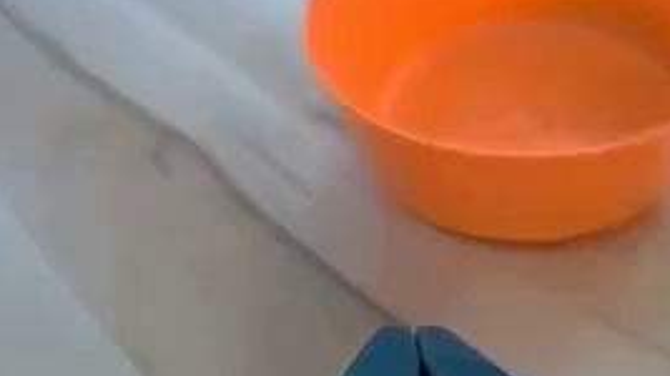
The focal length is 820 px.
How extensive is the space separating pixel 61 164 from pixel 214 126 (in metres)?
0.051

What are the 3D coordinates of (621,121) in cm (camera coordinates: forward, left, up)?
(23.7, -8.3, 1.9)

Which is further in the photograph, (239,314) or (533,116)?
(533,116)

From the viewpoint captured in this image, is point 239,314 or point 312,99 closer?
point 239,314

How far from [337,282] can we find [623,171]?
0.262ft

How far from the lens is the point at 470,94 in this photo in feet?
0.851

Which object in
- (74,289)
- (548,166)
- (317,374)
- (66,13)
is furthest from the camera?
(66,13)

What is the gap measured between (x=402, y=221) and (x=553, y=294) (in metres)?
0.047

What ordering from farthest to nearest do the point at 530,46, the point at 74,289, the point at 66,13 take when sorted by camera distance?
1. the point at 66,13
2. the point at 530,46
3. the point at 74,289

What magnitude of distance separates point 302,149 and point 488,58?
6.8 cm

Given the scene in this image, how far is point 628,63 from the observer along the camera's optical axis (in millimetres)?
251

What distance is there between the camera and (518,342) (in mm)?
200

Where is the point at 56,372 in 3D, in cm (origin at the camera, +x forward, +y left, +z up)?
(21.4, 7.3, -4.9)

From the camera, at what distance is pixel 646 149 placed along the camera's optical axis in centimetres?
17.9

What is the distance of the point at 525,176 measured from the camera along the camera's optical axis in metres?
0.183

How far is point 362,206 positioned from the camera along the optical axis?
23.8 cm

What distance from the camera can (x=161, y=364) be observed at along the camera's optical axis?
0.691ft

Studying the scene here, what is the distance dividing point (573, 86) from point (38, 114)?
0.595 ft

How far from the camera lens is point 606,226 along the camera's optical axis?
0.680 feet

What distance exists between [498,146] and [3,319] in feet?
0.490

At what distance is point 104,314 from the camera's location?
22.5 centimetres

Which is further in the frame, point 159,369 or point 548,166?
point 159,369

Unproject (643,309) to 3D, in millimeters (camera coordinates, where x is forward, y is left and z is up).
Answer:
(201, -77, -30)
